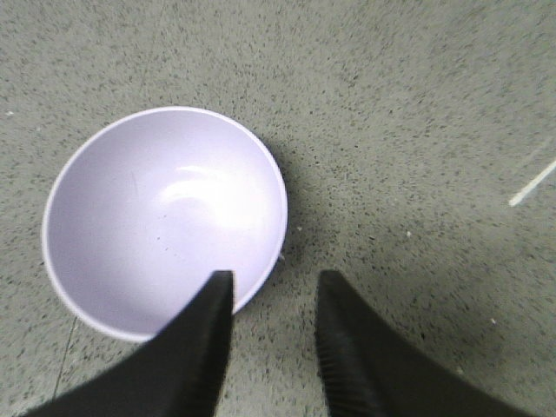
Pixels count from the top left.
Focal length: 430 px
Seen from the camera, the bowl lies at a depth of twenty-nine centimetres.
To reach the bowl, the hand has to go left.
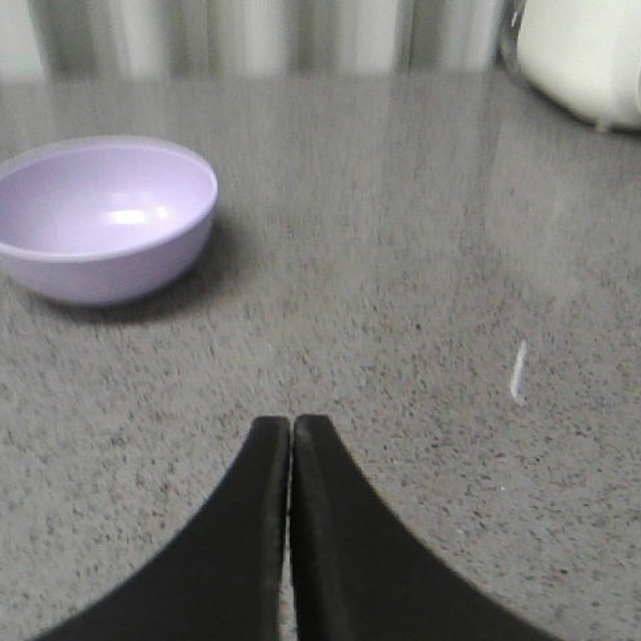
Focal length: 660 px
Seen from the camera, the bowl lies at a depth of forty-one centimetres.
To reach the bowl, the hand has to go left.
